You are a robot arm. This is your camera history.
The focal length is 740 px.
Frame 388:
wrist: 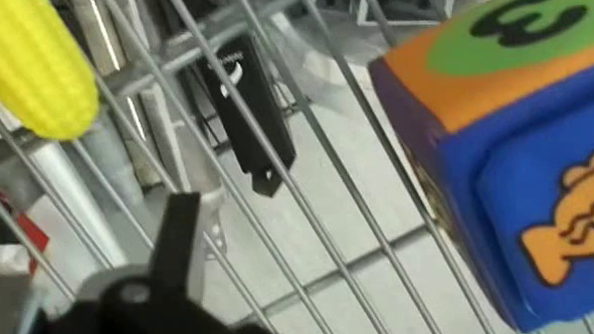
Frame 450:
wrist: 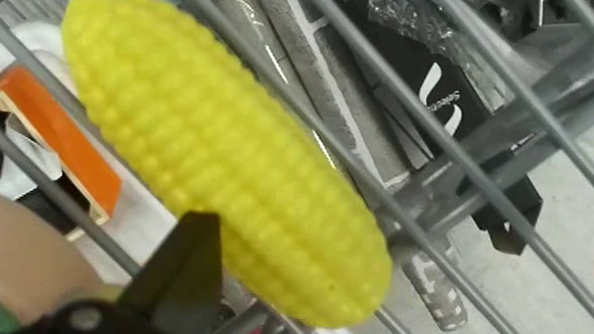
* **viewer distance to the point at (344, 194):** 15.5 centimeters
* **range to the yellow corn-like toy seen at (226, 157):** 14.6 centimeters
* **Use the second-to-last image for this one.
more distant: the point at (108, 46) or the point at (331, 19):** the point at (108, 46)
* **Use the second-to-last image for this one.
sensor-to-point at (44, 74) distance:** 23.5 centimeters
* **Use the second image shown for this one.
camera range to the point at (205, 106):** 14.5 centimeters
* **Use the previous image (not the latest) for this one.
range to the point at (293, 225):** 106.1 centimeters
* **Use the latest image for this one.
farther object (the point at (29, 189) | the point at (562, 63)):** the point at (29, 189)
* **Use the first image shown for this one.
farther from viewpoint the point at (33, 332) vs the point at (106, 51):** the point at (106, 51)
